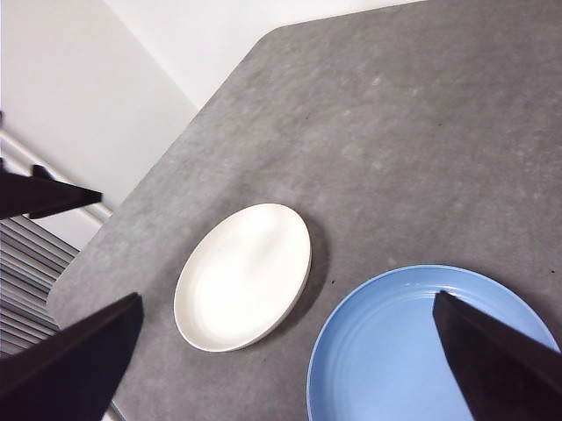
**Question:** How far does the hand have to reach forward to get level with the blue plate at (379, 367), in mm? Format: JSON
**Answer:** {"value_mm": 173}

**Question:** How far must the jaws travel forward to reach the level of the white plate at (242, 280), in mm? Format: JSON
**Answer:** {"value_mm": 332}

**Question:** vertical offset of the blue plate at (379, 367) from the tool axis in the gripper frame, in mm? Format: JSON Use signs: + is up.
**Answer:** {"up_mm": -186}

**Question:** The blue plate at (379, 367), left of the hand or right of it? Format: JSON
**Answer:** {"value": "right"}

